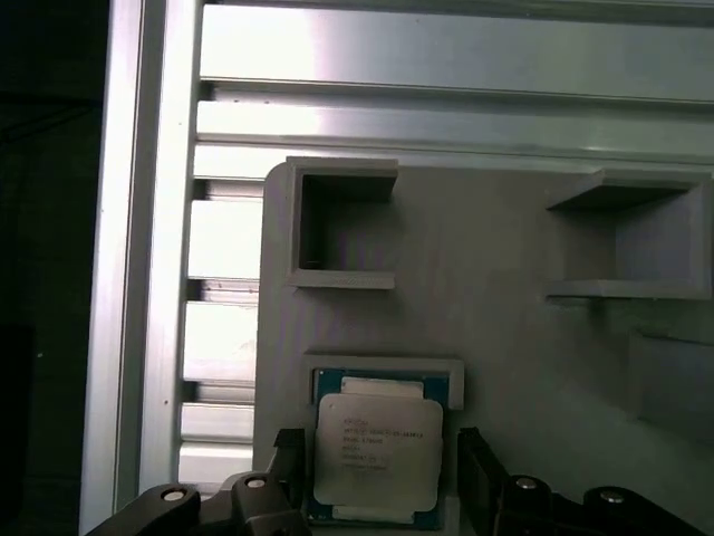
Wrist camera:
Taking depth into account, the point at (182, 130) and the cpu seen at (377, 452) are 14.3 cm apart.
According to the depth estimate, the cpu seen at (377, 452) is 15.0 cm from the camera.
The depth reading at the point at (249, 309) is 17.5 cm.
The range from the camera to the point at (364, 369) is 15.5 cm.
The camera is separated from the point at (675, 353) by 14.7 cm.
